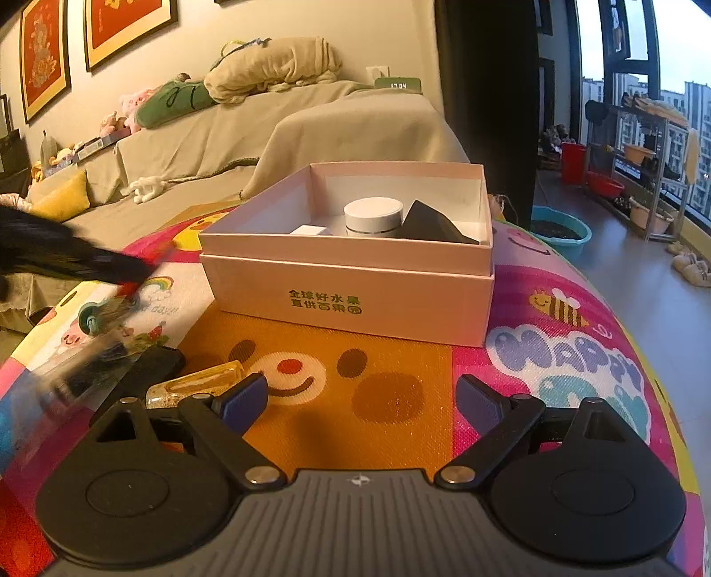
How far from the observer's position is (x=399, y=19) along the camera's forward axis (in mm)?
913

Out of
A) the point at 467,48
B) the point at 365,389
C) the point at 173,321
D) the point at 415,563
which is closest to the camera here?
the point at 415,563

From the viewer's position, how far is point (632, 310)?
1001 millimetres

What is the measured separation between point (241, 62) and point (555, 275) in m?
1.152

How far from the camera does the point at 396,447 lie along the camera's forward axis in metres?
0.149

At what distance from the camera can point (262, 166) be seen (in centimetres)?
49.1

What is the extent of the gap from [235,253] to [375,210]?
0.133m

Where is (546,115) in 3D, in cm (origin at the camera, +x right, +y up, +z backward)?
(200.6, 199.9, -276.0)

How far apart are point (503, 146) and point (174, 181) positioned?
1.172m

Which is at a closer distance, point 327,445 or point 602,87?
point 327,445

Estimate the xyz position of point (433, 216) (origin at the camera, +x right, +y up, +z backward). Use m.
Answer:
(0.059, 0.068, -0.260)

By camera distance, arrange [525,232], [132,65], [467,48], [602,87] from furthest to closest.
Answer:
[602,87] → [132,65] → [467,48] → [525,232]

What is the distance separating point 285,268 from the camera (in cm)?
20.4

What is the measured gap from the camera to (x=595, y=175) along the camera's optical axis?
1968mm

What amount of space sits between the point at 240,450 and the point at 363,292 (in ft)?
0.460

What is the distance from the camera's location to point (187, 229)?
0.424 m

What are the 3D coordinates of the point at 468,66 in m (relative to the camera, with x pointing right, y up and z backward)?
(0.272, 0.592, -0.654)

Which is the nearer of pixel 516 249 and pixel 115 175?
pixel 516 249

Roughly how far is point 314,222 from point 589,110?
2638 millimetres

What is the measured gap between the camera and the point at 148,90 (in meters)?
1.078

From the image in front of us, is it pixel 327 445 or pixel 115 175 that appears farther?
pixel 115 175

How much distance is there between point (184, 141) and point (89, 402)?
4.014ft

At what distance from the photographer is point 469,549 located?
38 millimetres
